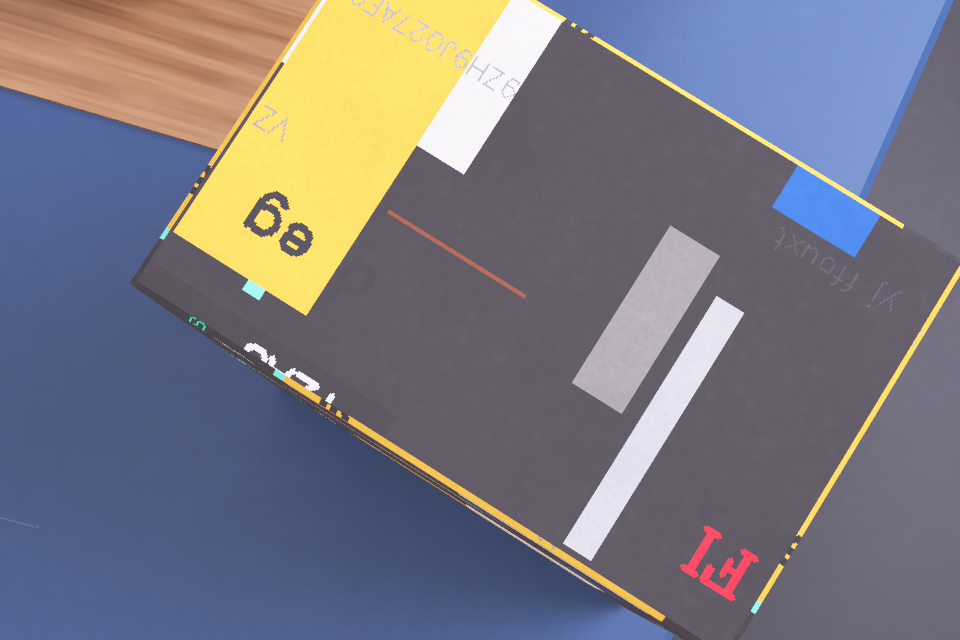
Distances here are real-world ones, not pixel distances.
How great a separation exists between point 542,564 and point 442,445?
17.0cm

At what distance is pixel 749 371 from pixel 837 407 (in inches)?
0.49

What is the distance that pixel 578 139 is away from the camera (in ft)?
0.767

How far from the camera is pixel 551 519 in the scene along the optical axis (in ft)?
0.747

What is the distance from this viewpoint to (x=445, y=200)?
233mm

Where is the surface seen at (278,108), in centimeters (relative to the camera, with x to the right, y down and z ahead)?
(-2.7, -2.8, 23.5)

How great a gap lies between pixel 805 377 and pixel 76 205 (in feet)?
0.732

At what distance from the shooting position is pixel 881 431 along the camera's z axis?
1.212m

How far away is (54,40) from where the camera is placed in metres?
0.407

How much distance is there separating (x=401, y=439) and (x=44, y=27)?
217 millimetres

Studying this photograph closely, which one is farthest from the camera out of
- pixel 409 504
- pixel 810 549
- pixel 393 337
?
pixel 810 549

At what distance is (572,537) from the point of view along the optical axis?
8.96 inches

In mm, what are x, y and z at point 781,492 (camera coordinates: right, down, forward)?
(39, 22, 228)

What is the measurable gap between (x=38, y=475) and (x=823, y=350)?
0.730 ft

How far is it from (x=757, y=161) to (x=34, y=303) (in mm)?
218

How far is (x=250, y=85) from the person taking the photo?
0.405 meters

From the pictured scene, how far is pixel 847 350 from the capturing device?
0.230 metres

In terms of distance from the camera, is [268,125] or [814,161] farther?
[814,161]

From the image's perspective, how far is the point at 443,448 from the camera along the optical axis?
229 mm

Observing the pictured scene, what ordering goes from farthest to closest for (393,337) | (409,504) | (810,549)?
(810,549), (409,504), (393,337)

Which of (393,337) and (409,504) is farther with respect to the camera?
(409,504)

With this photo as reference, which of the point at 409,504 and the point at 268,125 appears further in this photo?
the point at 409,504

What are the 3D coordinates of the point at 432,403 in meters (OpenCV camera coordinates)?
(-0.006, 0.011, 0.230)
